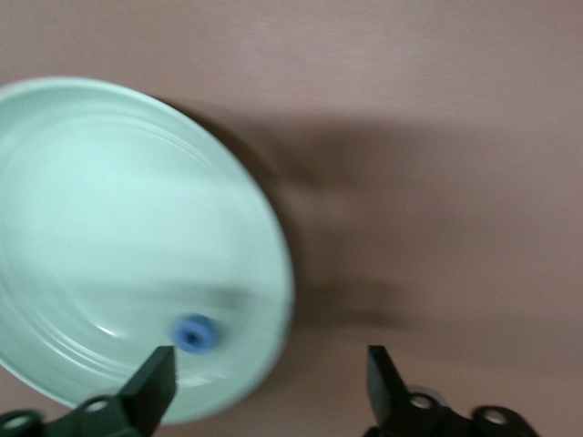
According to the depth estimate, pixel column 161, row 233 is 198 mm from the camera.
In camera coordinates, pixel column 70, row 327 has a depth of 223 mm.
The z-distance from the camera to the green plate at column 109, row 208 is 197 mm.
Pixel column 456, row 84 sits 162 mm from the camera.
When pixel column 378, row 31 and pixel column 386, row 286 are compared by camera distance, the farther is pixel column 386, row 286.
